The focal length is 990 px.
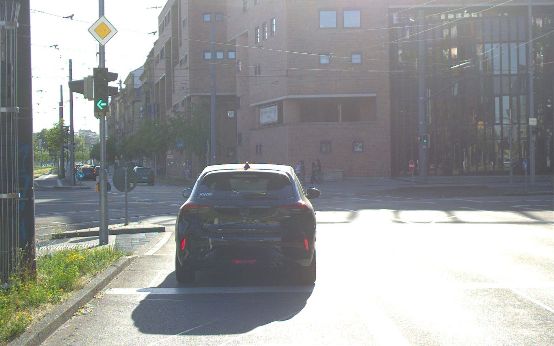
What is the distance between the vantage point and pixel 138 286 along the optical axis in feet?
38.7

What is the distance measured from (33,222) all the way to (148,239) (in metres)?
8.26

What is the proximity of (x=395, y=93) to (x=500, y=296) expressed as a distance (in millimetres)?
64086

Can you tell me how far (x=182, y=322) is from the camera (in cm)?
923

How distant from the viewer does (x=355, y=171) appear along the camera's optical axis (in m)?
74.6

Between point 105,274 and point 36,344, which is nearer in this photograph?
point 36,344

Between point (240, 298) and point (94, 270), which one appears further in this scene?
point (94, 270)

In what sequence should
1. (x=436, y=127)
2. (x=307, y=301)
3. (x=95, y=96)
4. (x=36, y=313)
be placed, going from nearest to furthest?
(x=36, y=313), (x=307, y=301), (x=95, y=96), (x=436, y=127)

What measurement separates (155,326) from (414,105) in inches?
2638

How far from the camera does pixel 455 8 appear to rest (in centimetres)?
7535

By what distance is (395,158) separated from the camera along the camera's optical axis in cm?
7443

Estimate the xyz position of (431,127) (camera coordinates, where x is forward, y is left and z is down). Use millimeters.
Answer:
(66424, -10529, -2830)

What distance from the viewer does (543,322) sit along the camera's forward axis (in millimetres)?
9360

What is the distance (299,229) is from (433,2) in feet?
214

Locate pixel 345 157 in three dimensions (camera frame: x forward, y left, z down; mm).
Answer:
(74629, -5316, -870)

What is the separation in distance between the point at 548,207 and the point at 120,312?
2317 centimetres

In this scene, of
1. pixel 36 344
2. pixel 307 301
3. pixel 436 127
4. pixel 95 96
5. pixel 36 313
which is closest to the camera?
pixel 36 344

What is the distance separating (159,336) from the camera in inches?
338

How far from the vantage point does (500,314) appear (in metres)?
9.70

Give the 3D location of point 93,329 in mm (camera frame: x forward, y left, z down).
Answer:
(8820, 1619, 1423)

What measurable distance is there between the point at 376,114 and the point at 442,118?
19.0 ft

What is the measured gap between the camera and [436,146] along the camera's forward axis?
66641 millimetres

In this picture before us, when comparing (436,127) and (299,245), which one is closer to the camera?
(299,245)
